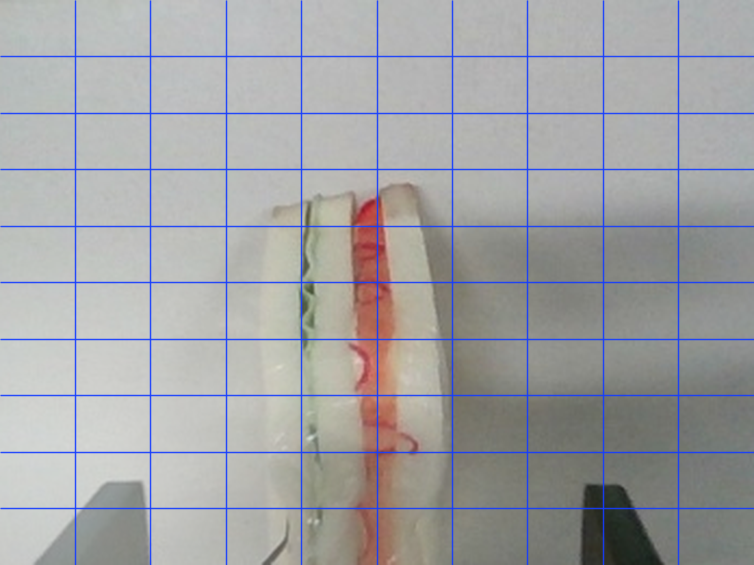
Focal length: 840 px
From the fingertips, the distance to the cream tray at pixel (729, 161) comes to 17 cm.
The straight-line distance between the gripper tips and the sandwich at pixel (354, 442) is 5 cm.
